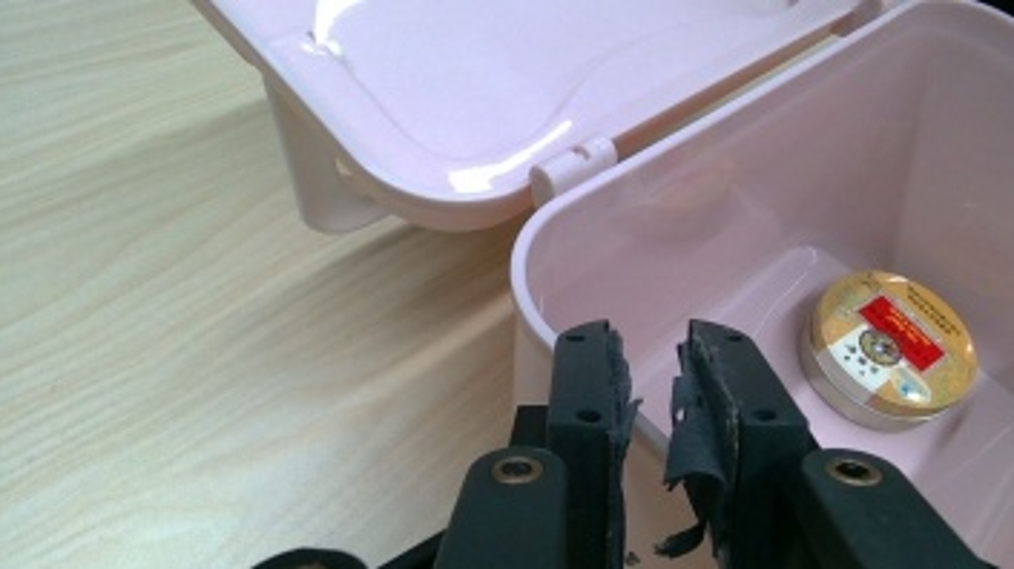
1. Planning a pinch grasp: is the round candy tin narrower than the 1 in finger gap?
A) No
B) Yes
A
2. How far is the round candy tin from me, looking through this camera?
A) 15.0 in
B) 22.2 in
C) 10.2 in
C
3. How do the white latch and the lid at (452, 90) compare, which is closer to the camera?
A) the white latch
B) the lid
A
